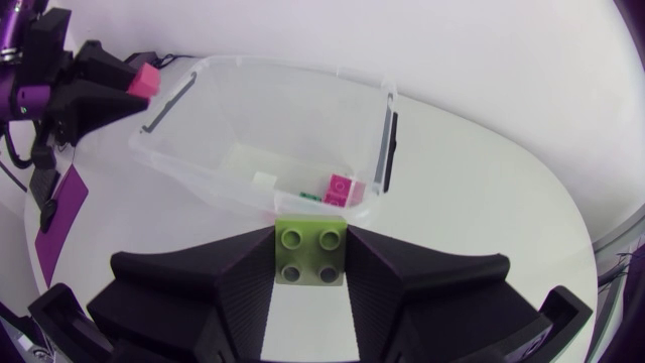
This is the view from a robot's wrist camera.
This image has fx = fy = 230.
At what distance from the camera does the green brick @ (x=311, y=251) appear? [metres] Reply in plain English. Depth: 0.10 m.
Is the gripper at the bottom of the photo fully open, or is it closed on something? Closed on a green block.
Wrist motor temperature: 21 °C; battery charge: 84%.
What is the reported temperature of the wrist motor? The reported temperature of the wrist motor is 21 °C.
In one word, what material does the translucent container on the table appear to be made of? Plastic
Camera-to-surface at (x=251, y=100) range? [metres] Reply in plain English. The surface at (x=251, y=100) sits about 0.33 m away.
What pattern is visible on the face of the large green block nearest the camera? The face has four round studs arranged in two rows of two.
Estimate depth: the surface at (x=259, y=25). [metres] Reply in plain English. 0.50 m from the camera.
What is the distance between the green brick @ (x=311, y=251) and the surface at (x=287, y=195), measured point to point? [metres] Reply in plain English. I get 0.07 m.
